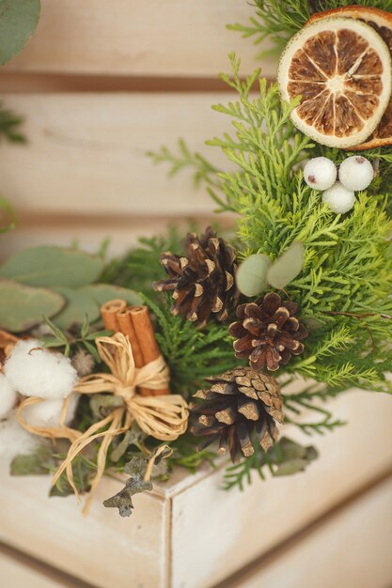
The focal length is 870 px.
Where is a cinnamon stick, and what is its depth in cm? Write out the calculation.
Pixel: (146, 341)
Edges: (138, 306), (159, 394)
Span in the image = √((159 − 138)² + (394 − 306)²) = 90 px
Real span ≈ 4.9 cm
Depth = focal length × real span ÷ span in the image = 870 × 4.9 ÷ 90 = 47.4 cm
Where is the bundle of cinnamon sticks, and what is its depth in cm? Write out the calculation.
Pixel: (134, 333)
Edges: (117, 299), (165, 394)
Span in the image = √((165 − 117)² + (394 − 299)²) = 106 px
Real span ≈ 5.8 cm
Depth = focal length × real span ÷ span in the image = 870 × 5.8 ÷ 106 = 47.6 cm
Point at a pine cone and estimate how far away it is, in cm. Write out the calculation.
Pixel: (201, 278)
Edges: (199, 326), (207, 227)
Span in the image = √((207 − 199)² + (326 − 227)²) = 99 px
Real span ≈ 5.1 cm
Depth = focal length × real span ÷ span in the image = 870 × 5.1 ÷ 99 = 44.8 cm
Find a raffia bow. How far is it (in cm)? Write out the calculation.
Pixel: (134, 406)
Edges: (70, 485), (161, 355)
Span in the image = √((161 − 70)² + (485 − 355)²) = 159 px
Real span ≈ 8.5 cm
Depth = focal length × real span ÷ span in the image = 870 × 8.5 ÷ 159 = 46.5 cm
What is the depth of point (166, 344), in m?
0.477
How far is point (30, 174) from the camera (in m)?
0.575
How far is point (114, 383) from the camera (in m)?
0.471
